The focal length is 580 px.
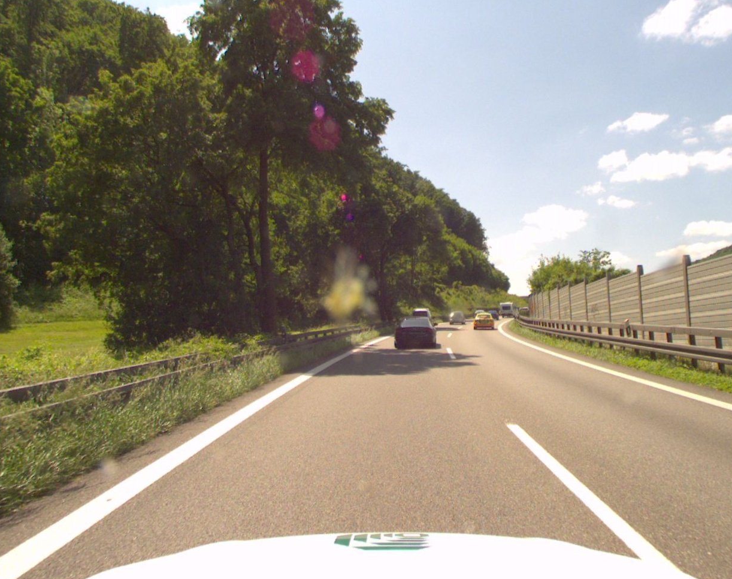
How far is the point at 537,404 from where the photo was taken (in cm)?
967

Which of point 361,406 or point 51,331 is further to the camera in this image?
point 51,331

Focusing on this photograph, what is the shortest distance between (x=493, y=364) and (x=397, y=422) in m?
9.84

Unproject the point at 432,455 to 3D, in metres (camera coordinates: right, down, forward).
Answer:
(0.72, 1.78, 6.24)

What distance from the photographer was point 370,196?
46.2 m

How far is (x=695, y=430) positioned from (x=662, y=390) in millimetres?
4283

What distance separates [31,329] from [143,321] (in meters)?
24.6

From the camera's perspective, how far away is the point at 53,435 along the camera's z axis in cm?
552

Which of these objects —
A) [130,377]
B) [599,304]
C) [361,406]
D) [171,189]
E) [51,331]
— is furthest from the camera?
[51,331]

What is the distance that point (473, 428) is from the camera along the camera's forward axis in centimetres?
752

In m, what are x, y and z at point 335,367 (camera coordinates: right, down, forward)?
(-0.88, 2.24, 16.73)

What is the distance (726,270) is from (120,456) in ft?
51.8

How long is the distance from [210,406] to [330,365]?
315 inches

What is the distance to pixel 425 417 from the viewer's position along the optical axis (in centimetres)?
849

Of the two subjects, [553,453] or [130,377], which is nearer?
[553,453]

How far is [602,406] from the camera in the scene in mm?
9489

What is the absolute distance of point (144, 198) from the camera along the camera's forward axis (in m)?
19.9

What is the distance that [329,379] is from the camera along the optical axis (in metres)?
13.7

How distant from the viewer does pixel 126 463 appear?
6057mm

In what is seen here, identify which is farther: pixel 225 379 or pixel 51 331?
pixel 51 331

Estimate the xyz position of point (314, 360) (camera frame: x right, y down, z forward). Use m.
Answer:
(-1.72, 2.35, 19.36)

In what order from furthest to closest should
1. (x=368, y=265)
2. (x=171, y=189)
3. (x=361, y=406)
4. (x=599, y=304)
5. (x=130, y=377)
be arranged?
(x=368, y=265) > (x=599, y=304) > (x=171, y=189) > (x=361, y=406) > (x=130, y=377)

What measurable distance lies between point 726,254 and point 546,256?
182 ft
